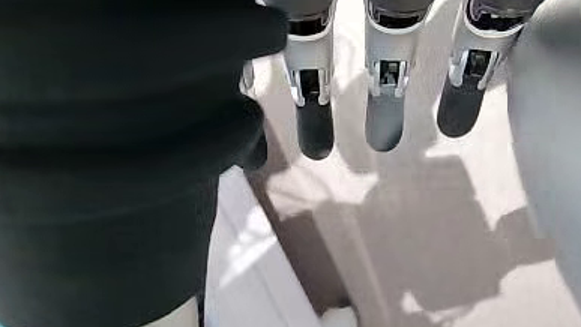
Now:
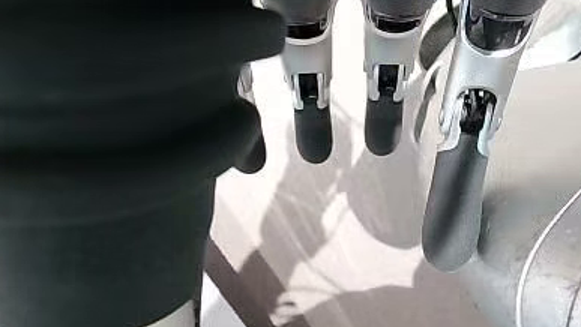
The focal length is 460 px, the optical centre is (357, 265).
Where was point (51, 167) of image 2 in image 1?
on the gripper
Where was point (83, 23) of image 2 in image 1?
on the gripper
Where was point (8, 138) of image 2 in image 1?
on the gripper
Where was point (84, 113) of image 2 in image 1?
on the gripper
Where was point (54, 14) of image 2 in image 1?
on the gripper
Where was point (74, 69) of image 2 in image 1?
on the gripper
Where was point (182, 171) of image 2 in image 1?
on the gripper
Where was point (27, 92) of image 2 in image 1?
on the gripper
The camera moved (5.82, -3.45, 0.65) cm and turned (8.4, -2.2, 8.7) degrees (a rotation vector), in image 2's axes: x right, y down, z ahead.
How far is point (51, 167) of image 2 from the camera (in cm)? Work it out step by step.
Match in image 1: it moves with the camera, so can't triangulate
Depth ≈ 4.4 cm
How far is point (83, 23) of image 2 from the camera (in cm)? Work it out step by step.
Match in image 1: it moves with the camera, so can't triangulate
Depth ≈ 3.9 cm
